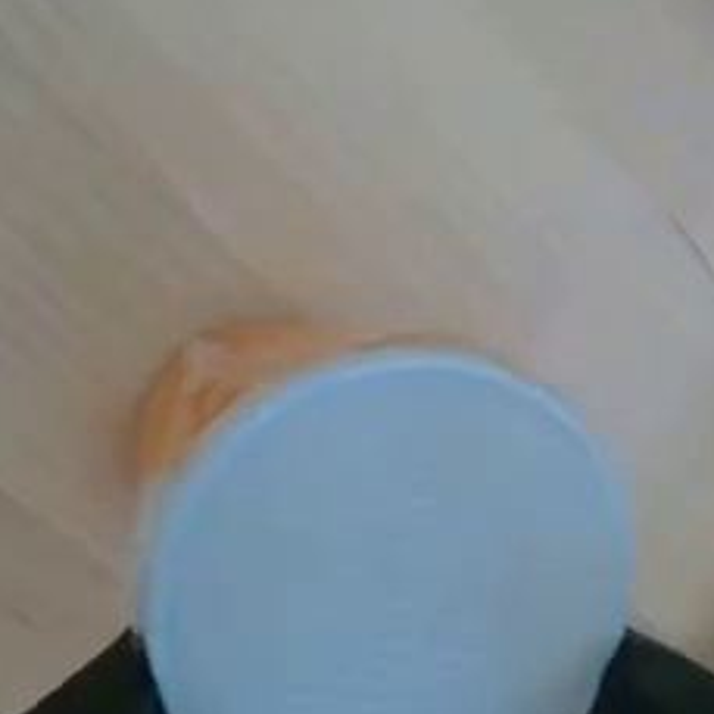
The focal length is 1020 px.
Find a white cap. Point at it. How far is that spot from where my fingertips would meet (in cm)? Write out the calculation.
Where the fingertips would meet: at (381, 669), depth: about 10.9 cm
White cap: at (388, 559), depth: about 8.4 cm
Forward = object depth - fingertip depth = 8.4 - 10.9 = -2.5 cm
Right of the fingertips: about -0.2 cm
Down from the fingertips: about -1.3 cm
Straight-line distance = sqrt(forward^2 + right^2 + down^2) = sqrt((-2.5)^2 + (-0.2)^2 + (-1.3)^2) = 2.8 cm
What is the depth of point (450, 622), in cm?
8.7
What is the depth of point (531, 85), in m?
0.14
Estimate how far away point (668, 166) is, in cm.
15.2
